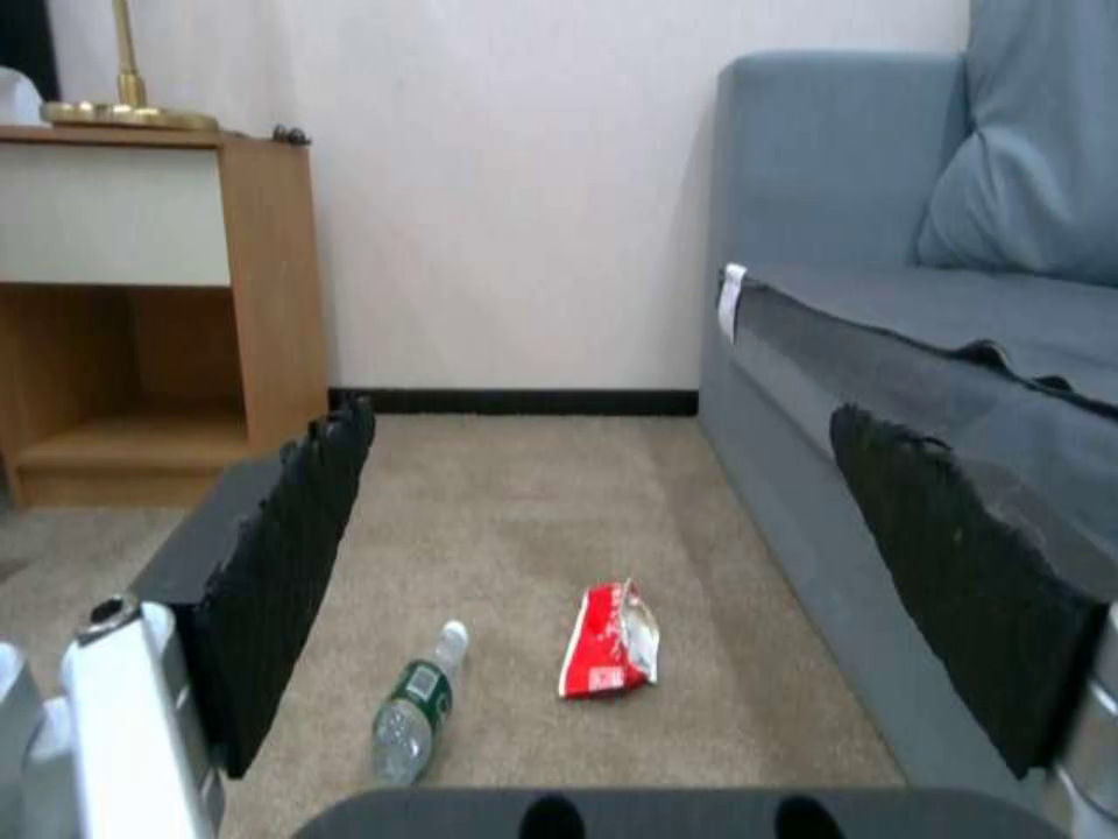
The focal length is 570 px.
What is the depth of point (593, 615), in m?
0.710
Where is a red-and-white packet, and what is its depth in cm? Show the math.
Location: (610, 640)
Endpoints: (570, 639), (659, 639)
Apparent size = 659 − 570 = 89 px
True size ≈ 10.8 cm
Distance = focal length × true size / apparent size = 570 × 10.8 / 89 = 69.2 cm
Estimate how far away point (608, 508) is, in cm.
96.9
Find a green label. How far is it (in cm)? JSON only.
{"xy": [418, 703], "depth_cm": 51.0}
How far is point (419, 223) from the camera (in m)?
1.234
